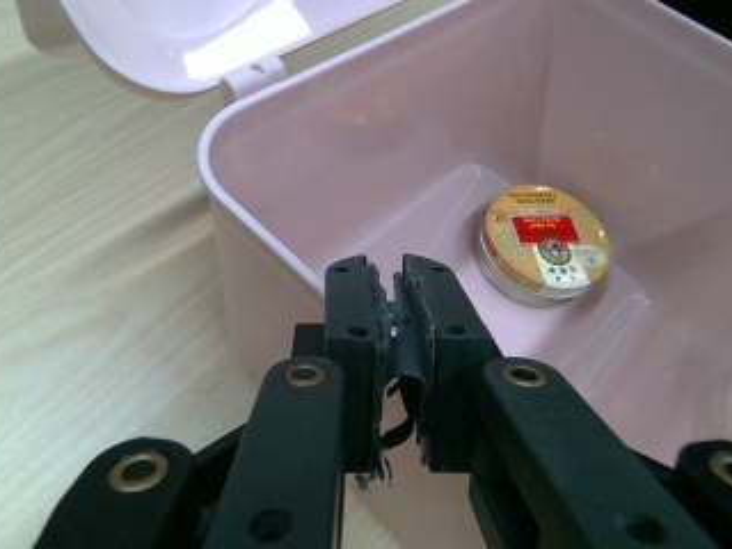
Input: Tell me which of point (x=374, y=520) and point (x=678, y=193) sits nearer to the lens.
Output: point (x=374, y=520)
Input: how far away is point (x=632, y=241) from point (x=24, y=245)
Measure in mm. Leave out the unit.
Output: 329
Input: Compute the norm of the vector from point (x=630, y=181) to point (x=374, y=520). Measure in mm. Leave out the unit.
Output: 215
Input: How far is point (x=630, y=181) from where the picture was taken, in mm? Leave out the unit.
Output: 271
